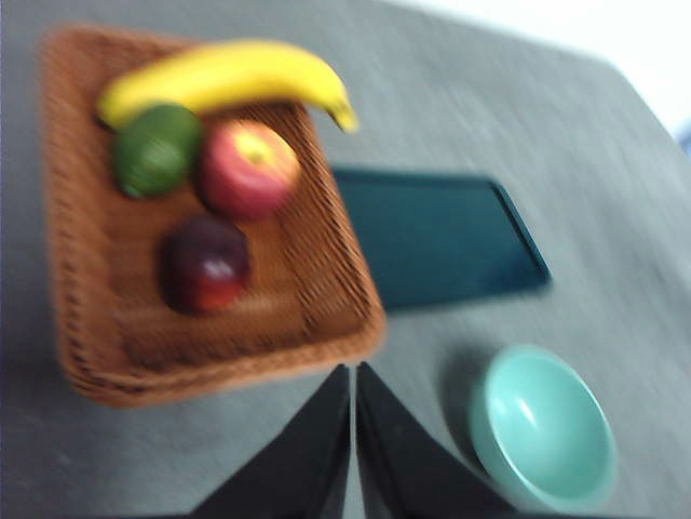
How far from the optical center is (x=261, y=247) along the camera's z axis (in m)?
0.400

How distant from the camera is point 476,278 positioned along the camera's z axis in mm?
504

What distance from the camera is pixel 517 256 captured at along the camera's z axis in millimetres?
553

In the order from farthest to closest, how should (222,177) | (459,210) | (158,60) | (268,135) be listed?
(459,210) → (158,60) → (268,135) → (222,177)

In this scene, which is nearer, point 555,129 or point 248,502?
point 248,502

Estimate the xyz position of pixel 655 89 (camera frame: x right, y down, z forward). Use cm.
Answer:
(69.4, -39.3, 113.0)

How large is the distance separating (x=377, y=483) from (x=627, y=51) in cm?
121.5

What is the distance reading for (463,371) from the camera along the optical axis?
440 mm

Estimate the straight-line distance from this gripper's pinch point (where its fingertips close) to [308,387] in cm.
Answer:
25.1

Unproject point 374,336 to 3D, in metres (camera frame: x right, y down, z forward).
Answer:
(0.014, 0.053, 0.336)

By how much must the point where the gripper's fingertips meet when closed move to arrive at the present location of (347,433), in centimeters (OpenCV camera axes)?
(-0.2, 0.8, -1.6)

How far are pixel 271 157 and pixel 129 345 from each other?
0.161 meters

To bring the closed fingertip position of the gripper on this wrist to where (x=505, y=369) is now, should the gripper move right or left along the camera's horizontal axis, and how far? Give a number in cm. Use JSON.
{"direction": "right", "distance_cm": 12.8}

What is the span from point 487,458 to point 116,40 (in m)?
0.429

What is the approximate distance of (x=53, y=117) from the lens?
1.037 feet

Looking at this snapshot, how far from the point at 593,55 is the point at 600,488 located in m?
0.952

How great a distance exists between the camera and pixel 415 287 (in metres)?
0.460

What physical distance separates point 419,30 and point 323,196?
1.586 feet

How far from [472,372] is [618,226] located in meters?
0.399

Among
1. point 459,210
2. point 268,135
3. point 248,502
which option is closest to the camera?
point 248,502

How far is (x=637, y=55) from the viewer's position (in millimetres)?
1055

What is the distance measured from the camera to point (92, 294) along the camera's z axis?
0.286 meters

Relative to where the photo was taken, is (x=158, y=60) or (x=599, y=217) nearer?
(x=158, y=60)

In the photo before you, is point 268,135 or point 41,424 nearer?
point 41,424

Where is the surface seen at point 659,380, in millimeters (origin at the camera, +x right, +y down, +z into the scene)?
(345, 135, 556)

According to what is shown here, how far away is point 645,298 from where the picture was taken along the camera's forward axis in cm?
63.1

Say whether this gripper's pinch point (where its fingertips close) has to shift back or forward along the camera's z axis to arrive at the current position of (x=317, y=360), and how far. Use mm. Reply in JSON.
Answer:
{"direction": "forward", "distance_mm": 183}
